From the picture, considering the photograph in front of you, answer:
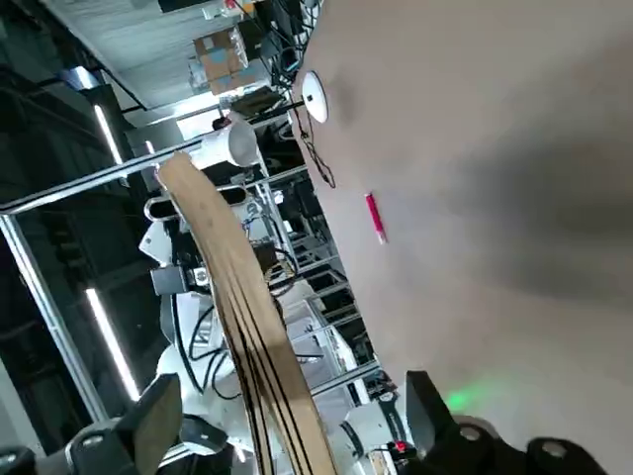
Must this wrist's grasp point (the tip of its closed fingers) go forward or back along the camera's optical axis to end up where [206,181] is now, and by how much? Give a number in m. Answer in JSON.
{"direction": "forward", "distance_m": 0.037}

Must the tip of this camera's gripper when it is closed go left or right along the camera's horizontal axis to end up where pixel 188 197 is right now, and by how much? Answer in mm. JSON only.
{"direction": "left", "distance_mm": 54}

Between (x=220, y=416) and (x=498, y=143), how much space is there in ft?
1.85

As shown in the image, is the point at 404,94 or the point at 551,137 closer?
the point at 551,137

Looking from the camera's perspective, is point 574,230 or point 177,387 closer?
point 177,387

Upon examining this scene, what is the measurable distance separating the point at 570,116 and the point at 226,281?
0.33 meters

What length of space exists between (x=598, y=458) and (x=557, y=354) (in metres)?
0.13

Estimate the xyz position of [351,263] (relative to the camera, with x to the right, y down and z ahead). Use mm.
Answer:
(128, 93, 1454)

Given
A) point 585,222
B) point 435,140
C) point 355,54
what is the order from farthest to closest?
1. point 355,54
2. point 435,140
3. point 585,222

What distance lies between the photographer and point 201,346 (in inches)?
20.80

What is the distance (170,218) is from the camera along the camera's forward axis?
0.50 meters

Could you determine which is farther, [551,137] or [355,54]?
[355,54]

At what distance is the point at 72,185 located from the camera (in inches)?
50.42

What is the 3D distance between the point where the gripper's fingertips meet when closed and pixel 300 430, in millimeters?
24

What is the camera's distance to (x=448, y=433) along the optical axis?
0.10m

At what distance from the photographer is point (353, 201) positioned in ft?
3.61

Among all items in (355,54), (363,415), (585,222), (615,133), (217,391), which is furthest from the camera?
(363,415)

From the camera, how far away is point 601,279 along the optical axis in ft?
1.16

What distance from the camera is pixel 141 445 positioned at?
11.0 centimetres

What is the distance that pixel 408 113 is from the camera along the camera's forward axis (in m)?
0.60

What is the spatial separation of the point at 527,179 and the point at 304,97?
81.4 centimetres

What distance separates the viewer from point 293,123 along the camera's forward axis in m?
1.53

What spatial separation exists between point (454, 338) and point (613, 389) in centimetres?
35.8

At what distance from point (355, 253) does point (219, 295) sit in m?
1.17

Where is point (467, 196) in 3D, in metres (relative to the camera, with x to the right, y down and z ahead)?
(0.205, -0.059, 0.524)

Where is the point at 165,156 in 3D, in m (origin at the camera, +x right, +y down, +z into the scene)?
(-0.535, -0.290, 1.343)

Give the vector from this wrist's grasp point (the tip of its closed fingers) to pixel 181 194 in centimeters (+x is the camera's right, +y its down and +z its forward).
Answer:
(-5.7, -7.6, 2.9)
